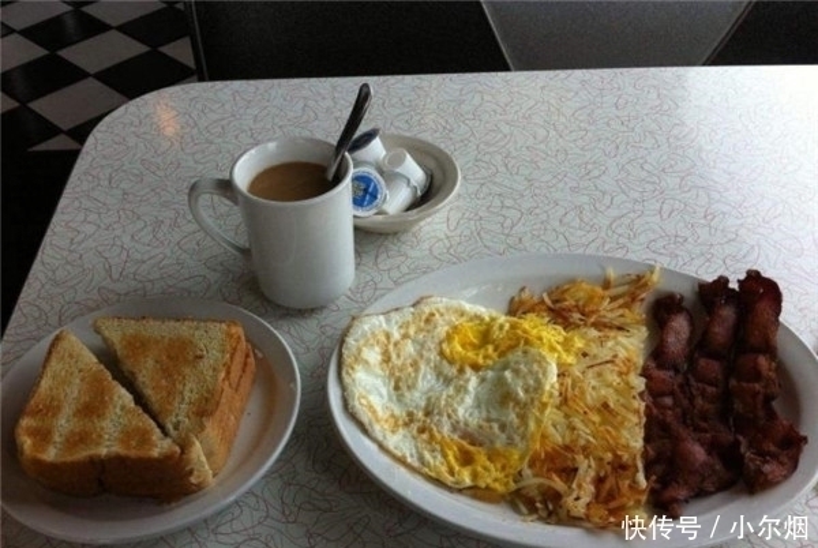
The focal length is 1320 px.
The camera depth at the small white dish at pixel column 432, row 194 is 38.2 in.
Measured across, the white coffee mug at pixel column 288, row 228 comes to 3.3 in.
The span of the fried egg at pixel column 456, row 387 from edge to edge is 5.1 in.
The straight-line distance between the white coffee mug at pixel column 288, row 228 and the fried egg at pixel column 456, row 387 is 5.8 in.
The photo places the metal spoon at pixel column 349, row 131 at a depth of 33.1 in.
